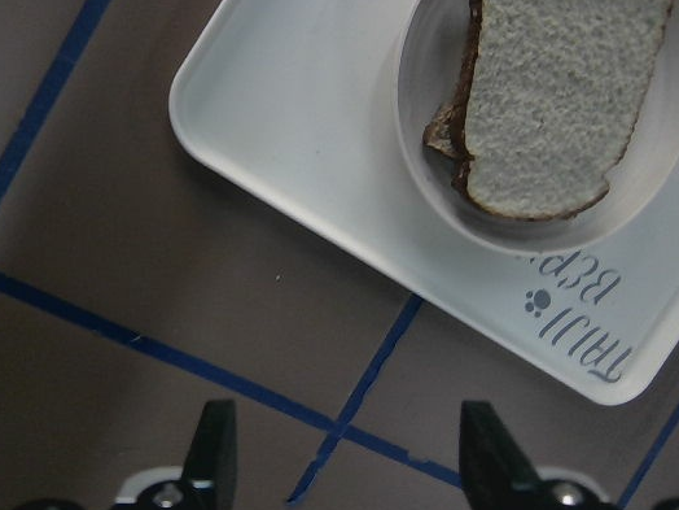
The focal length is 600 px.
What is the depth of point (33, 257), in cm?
31.4
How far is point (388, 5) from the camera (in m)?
0.332
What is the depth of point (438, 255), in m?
0.371
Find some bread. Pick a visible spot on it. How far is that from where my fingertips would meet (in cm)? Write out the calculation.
Where the fingertips would meet: at (345, 433), depth ≈ 16.0 cm
Bread: at (535, 125), depth ≈ 31.1 cm
Forward = object depth - fingertip depth = 31.1 - 16.0 = 15.1 cm
Right of the fingertips ≈ 11.0 cm
Down from the fingertips ≈ -10.5 cm
Straight-line distance = √(forward² + right² + down²) = √(15.1² + 11.0² + (-10.5)²) = 21.4 cm
